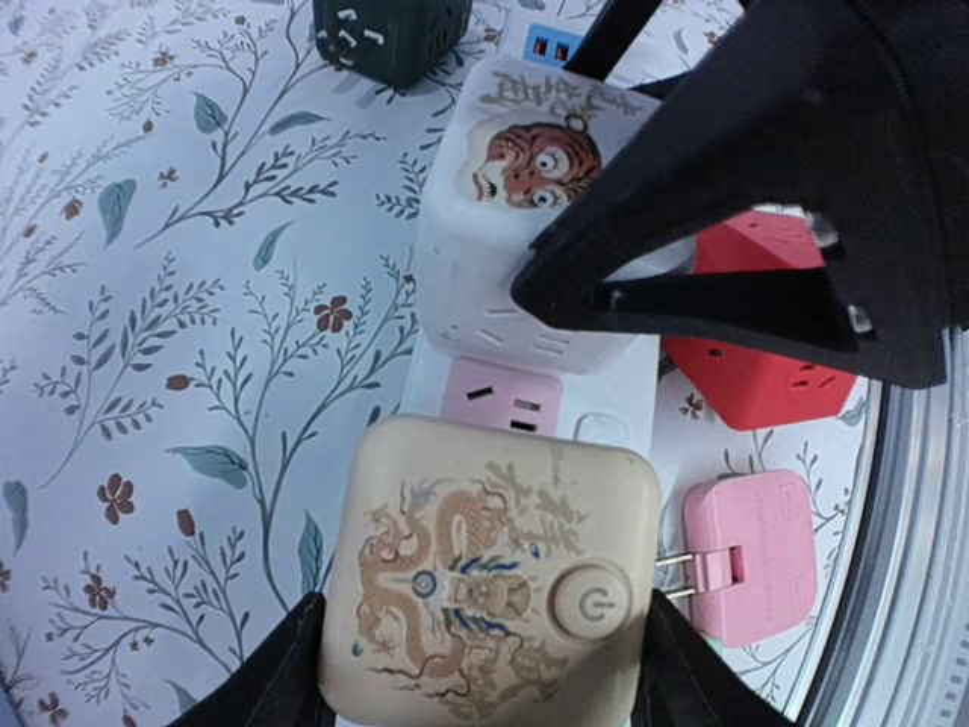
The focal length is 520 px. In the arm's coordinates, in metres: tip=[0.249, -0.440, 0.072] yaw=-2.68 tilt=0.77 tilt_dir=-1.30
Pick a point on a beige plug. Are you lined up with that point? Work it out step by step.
Beige plug: at (492, 582)
Going straight down, the gripper lands at: (481, 623)
Offset right in the image ≈ -0.001 m
Offset up in the image ≈ 0.011 m
Image right, in the arm's axes = (cos(yaw), sin(yaw)) = (cos(-2.68), sin(-2.68)) = (-0.895, -0.445)
Image up, in the arm's axes = (-sin(yaw), cos(yaw)) = (0.445, -0.895)
Move = offset right × image right + offset up × image up = -0.001 × (-0.895, -0.445) + 0.011 × (0.445, -0.895) = (0.006, -0.009) m
Goal = tip + move = (0.249, -0.440) + (0.006, -0.009) = (0.255, -0.449) m
Length of the move = √(0.006² + (-0.009)²) = 0.011 m
Lined up (within 0.02 m)? 0.011 < 0.02, so yes
